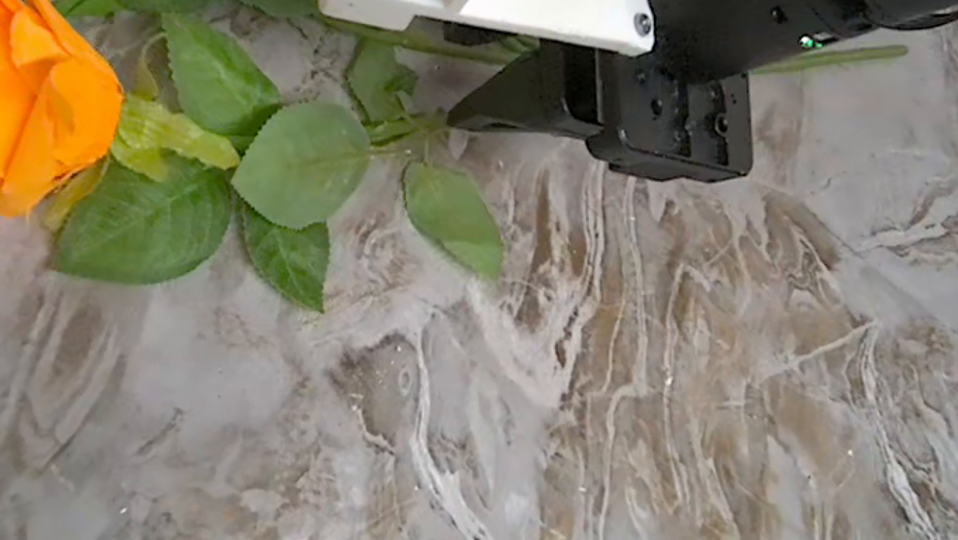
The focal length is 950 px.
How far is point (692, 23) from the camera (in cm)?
25.4
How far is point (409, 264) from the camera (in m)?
0.338
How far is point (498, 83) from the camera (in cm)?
30.2
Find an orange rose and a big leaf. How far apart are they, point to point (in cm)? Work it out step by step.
Orange rose: at (20, 93), depth ≈ 25.1 cm
Big leaf: at (312, 152), depth ≈ 30.5 cm
Difference in the image plane ≈ 7.3 cm
Depth difference = 30.5 − 25.1 = 5.4 cm
Straight-line distance = √(difference in the image plane² + depth difference²) = √(7.3² + 5.4²) = 9.1 cm
